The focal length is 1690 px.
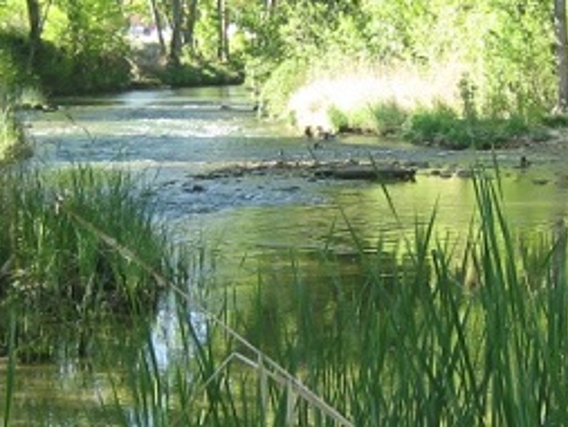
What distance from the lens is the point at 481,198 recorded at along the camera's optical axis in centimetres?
253

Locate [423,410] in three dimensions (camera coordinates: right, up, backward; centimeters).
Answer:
(21, -30, -259)

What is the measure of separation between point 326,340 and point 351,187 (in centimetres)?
1059

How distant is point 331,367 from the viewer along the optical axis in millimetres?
3160

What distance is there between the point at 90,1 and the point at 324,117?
22740 millimetres

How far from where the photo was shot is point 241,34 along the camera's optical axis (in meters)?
60.4

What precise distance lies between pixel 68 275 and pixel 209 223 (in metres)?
3.59

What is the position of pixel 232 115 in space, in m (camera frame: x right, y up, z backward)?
(-0.82, 1.56, -27.07)

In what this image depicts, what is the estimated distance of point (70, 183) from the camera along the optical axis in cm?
910

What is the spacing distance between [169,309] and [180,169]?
8.42 m

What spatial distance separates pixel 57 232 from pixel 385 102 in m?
14.7

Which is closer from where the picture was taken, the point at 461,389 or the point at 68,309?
the point at 461,389

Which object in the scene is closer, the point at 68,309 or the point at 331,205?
the point at 68,309

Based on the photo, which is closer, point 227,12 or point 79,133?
point 79,133

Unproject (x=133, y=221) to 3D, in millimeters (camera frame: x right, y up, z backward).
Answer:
(-687, -36, -7772)

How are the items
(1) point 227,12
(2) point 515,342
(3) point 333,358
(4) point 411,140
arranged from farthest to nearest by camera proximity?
(1) point 227,12
(4) point 411,140
(3) point 333,358
(2) point 515,342

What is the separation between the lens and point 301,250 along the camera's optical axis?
918 cm

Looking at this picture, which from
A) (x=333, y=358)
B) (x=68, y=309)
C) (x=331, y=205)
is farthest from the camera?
(x=331, y=205)

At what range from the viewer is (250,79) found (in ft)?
111

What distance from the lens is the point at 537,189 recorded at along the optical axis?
44.1 feet

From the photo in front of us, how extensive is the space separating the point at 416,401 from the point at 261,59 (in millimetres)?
30434

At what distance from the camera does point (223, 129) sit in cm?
2283

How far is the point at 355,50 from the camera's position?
2617cm
